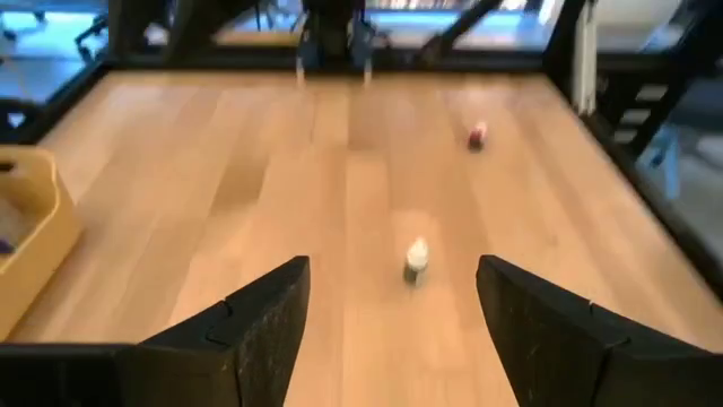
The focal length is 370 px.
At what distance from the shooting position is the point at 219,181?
1.339ft

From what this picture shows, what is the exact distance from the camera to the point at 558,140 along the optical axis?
478 millimetres

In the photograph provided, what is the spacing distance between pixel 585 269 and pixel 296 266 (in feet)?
1.090

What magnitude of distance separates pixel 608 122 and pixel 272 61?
59.9 cm

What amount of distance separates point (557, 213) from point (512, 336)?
34.5 cm

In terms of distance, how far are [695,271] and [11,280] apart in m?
0.573

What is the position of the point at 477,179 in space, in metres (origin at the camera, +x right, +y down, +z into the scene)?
(0.130, -0.032, 0.421)

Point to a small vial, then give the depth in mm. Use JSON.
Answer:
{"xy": [417, 260], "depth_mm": 302}

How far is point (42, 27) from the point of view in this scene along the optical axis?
280.1cm

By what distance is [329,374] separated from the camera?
266 millimetres

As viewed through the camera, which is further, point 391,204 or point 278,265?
point 391,204

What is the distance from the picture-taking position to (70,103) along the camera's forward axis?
0.497 m

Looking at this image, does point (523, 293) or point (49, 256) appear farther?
point (49, 256)

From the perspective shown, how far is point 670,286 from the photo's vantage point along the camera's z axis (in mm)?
325

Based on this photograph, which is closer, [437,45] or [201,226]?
[201,226]

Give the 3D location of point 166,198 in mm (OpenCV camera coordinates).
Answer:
(-211, -9, 387)

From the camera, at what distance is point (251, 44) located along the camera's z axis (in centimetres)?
62.6

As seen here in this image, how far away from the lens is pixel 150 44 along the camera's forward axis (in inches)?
23.96
